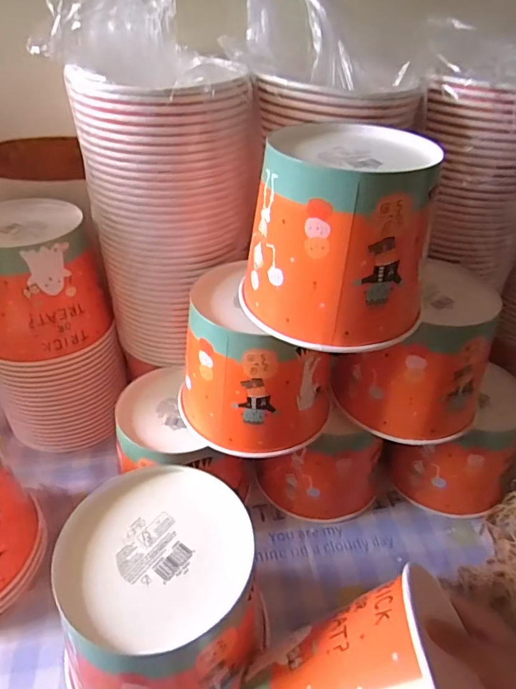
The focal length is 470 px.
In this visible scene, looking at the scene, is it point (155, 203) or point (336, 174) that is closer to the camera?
point (336, 174)

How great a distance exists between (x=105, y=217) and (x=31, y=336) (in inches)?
6.16

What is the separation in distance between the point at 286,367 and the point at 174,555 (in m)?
0.17

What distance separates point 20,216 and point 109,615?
42.4 cm

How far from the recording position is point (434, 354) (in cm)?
42.7

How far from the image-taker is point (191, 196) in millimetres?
444

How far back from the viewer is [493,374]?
57.2cm

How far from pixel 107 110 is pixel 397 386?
358 millimetres

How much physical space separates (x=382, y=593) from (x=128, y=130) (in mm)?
404

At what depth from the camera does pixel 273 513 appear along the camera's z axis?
0.57 metres

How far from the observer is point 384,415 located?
0.48 metres

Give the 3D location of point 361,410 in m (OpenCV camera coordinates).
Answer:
(0.108, 0.069, 0.494)

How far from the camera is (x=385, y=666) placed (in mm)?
265

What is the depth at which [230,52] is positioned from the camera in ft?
1.45

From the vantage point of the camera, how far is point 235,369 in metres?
0.41

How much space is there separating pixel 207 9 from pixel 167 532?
557 millimetres

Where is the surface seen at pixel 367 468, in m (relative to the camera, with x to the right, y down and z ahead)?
(0.126, 0.143, 0.547)

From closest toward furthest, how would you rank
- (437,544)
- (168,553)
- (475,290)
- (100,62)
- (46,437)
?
(168,553) < (100,62) < (475,290) < (437,544) < (46,437)

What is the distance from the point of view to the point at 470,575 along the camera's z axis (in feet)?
1.65

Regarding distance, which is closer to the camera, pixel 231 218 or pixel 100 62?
pixel 100 62

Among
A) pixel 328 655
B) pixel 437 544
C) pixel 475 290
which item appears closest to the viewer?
pixel 328 655

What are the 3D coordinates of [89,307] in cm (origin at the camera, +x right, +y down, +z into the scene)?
(-19.5, -4.2, 54.8)

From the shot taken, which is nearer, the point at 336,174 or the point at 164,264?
the point at 336,174
